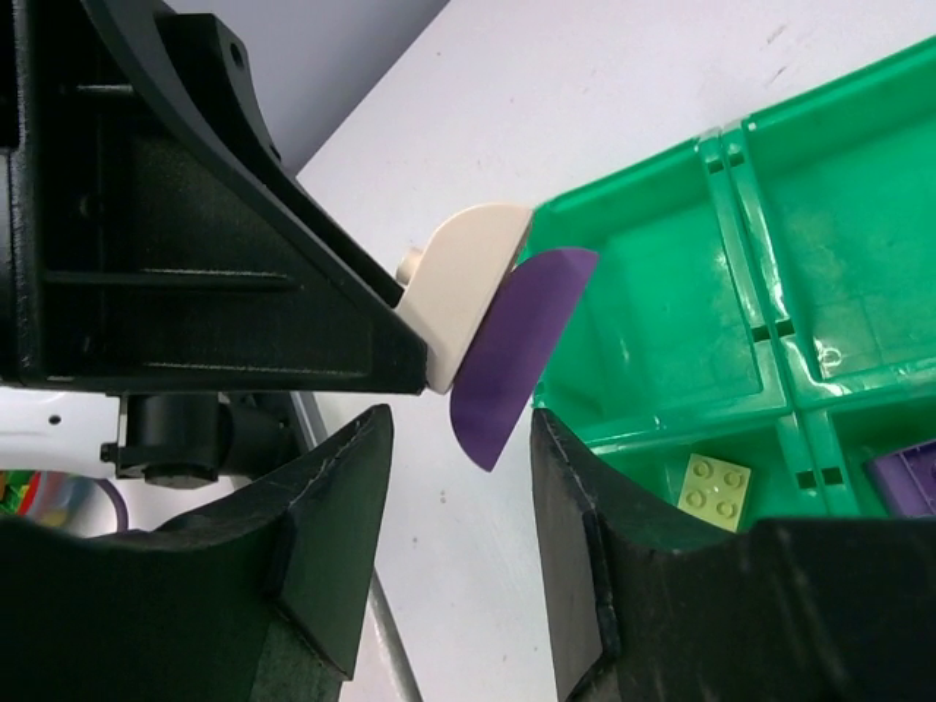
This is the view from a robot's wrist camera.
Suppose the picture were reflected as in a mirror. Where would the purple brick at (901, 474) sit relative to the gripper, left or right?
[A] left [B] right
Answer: A
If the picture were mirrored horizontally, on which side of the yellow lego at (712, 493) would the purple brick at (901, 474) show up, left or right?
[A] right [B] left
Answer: B
